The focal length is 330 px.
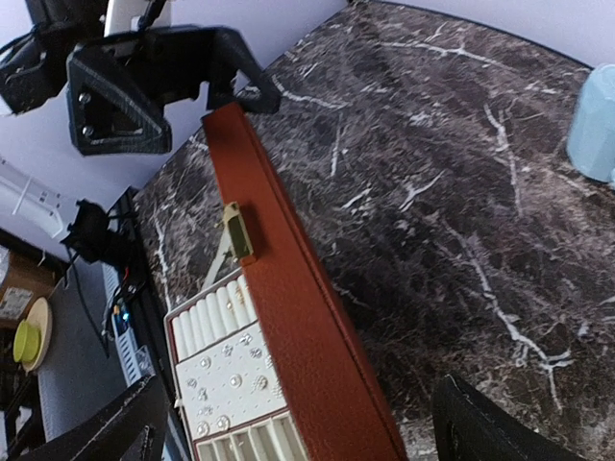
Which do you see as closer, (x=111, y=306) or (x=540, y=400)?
(x=540, y=400)

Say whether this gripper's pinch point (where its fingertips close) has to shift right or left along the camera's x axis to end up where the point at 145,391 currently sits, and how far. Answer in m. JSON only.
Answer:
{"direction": "left", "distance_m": 0.045}

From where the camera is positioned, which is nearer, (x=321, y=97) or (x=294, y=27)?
(x=321, y=97)

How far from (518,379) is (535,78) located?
1.265ft

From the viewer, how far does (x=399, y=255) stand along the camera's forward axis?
13.33 inches

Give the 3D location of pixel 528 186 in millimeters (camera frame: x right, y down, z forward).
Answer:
(251, -48, 296)

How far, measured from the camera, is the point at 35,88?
0.685 ft

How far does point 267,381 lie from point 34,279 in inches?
29.88

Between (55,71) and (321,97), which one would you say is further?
(321,97)

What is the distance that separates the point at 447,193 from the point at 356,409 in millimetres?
308

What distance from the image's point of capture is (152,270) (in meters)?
0.53

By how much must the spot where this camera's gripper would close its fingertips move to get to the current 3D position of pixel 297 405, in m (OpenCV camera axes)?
(-0.001, 0.005, 0.004)

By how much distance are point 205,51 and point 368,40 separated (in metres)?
0.44

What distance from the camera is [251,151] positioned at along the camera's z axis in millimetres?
170

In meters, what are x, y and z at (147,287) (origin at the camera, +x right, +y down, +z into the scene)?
(-0.256, 0.095, 0.512)

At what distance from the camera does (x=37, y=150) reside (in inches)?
21.04

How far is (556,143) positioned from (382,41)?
36.1 centimetres

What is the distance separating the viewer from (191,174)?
1.952ft

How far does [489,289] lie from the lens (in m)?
0.28

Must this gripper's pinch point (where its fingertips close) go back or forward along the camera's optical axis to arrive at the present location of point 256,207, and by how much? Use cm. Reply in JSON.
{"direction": "forward", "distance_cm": 5.4}

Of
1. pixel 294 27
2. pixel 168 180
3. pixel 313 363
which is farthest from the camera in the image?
pixel 294 27

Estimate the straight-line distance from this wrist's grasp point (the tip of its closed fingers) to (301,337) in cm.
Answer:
2.2

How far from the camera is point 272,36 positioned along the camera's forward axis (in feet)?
2.19

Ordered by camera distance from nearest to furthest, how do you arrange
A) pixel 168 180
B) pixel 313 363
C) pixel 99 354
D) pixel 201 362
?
1. pixel 313 363
2. pixel 201 362
3. pixel 99 354
4. pixel 168 180

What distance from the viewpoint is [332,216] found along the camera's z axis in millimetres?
403

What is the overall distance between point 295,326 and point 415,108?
1.314ft

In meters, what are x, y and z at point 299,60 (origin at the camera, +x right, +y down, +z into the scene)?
(0.001, -0.349, 0.610)
